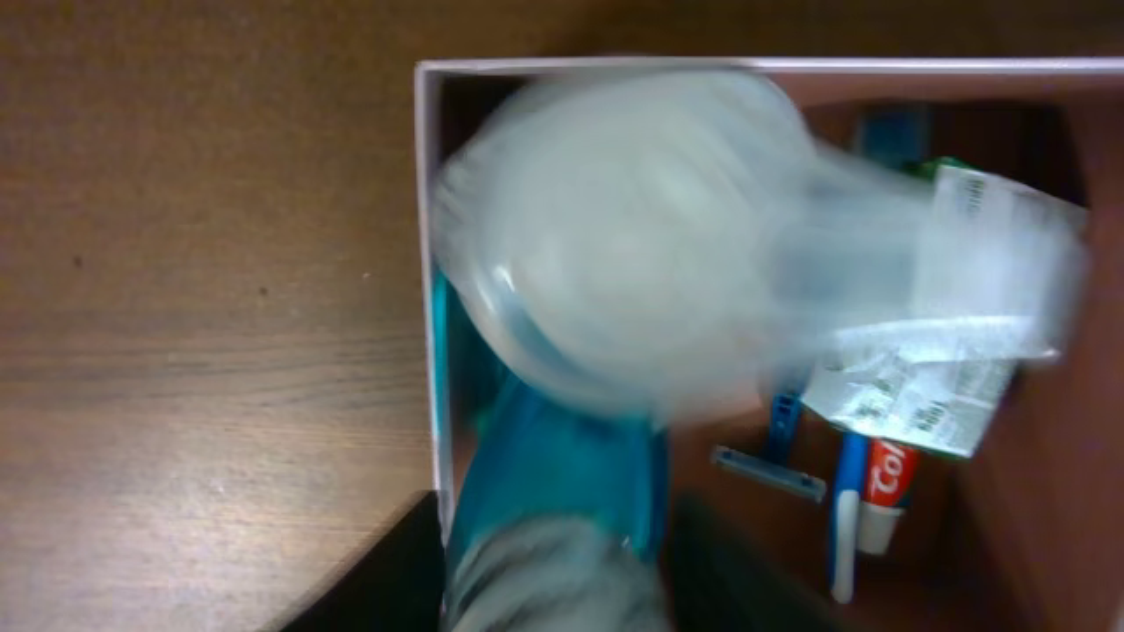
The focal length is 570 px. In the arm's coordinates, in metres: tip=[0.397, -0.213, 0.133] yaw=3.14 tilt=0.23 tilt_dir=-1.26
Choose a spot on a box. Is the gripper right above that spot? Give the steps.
Box: at (1008, 559)
Where the gripper would land: (587, 318)
Offset right in the picture ≈ 0.159 m
Offset up in the picture ≈ -0.080 m
Picture right, in the arm's axes = (cos(yaw), sin(yaw)) = (cos(3.14), sin(3.14)) = (-1.000, 0.002)
Picture up, in the arm's axes = (-sin(yaw), cos(yaw)) = (-0.002, -1.000)
Move = offset right × picture right + offset up × picture up = 0.159 × (-1.000, 0.002) + (-0.080) × (-0.002, -1.000) = (-0.159, 0.080) m
Target = tip + move = (0.397, -0.213) + (-0.159, 0.080) = (0.238, -0.133) m
Length of the move = √((-0.159)² + 0.080²) = 0.178 m
Lined up (within 0.02 m)? 0.178 ≥ 0.02, so no
